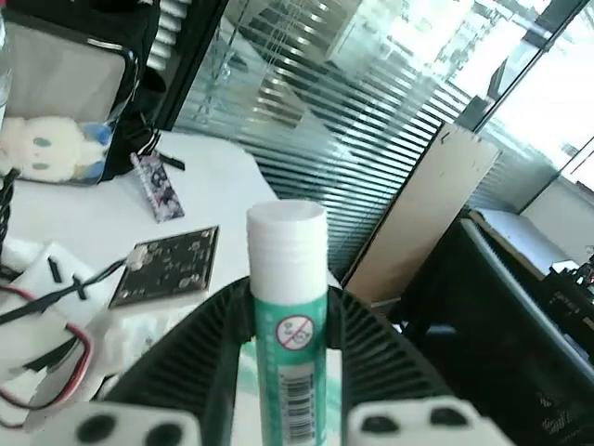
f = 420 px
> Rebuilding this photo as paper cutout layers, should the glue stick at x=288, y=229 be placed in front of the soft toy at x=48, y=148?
yes
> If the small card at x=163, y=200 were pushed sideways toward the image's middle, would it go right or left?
right
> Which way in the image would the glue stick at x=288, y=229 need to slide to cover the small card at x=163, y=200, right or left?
left
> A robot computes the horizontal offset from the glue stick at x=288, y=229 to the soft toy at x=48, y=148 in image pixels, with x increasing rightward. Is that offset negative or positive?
negative
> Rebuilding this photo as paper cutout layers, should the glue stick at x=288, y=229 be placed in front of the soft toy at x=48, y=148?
yes
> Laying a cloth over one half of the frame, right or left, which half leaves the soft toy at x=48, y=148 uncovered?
right
